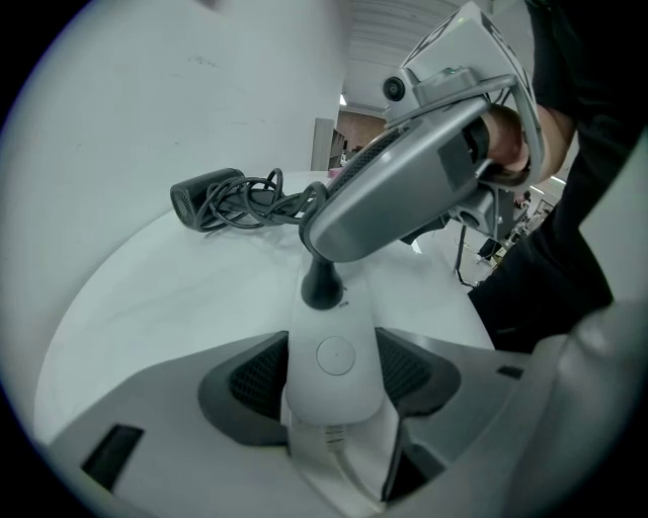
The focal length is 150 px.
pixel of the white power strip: <334, 349>
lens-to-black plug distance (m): 0.119
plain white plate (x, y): Not visible.
